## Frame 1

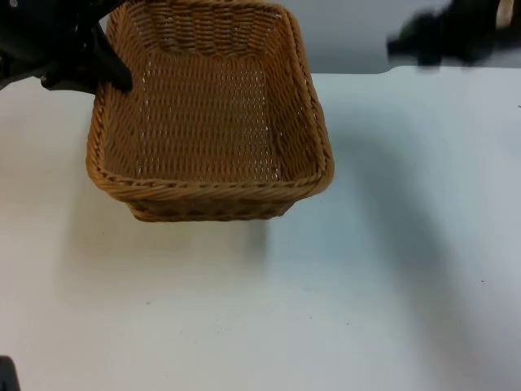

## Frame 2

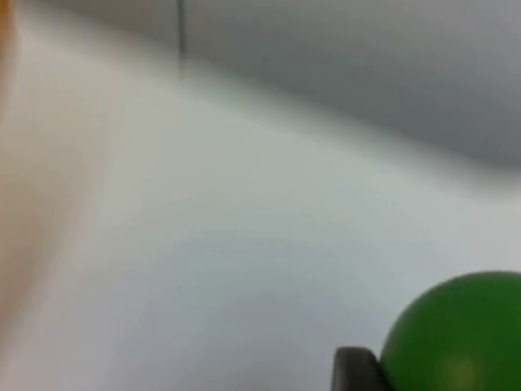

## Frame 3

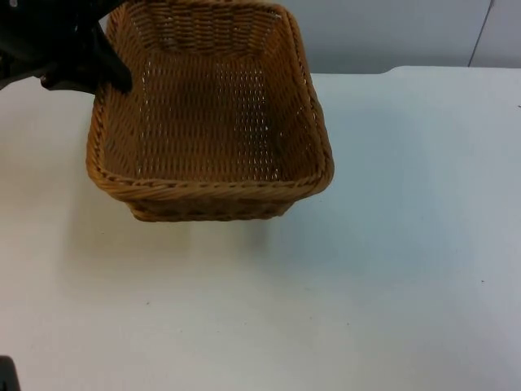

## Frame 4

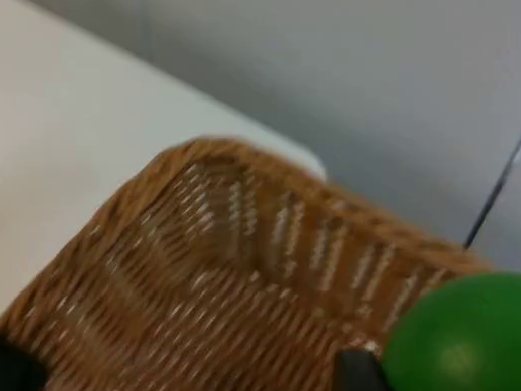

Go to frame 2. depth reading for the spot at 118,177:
0.365 metres
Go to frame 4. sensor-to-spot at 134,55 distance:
0.710 metres
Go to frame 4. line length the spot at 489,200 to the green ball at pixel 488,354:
0.452 metres
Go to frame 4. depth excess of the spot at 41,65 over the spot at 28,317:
0.353 metres
